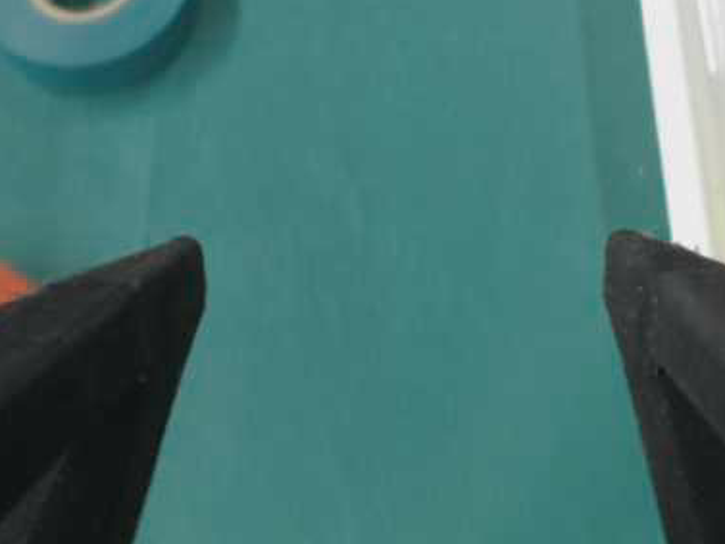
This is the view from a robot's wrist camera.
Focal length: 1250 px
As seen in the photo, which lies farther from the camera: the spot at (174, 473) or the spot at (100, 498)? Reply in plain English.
The more distant is the spot at (174, 473).

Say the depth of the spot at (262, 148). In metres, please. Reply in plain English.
Around 0.395 meters.

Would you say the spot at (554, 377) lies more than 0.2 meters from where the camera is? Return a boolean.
true

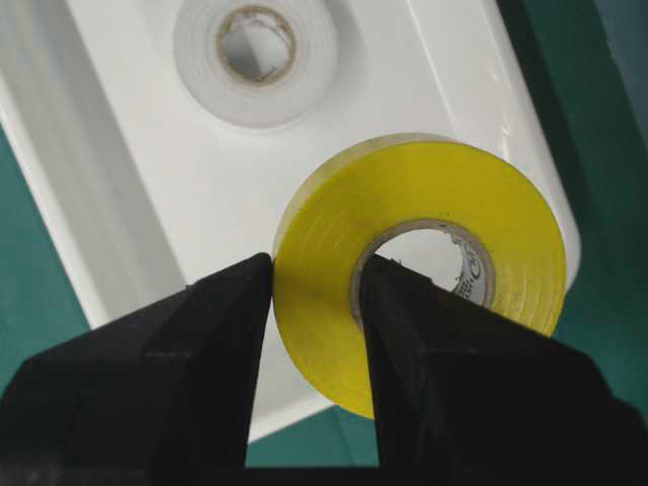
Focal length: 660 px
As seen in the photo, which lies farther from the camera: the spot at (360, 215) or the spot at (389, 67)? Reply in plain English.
The more distant is the spot at (389, 67).

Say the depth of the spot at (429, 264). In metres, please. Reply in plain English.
Around 0.337 meters.

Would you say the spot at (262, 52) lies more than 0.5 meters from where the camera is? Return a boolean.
false

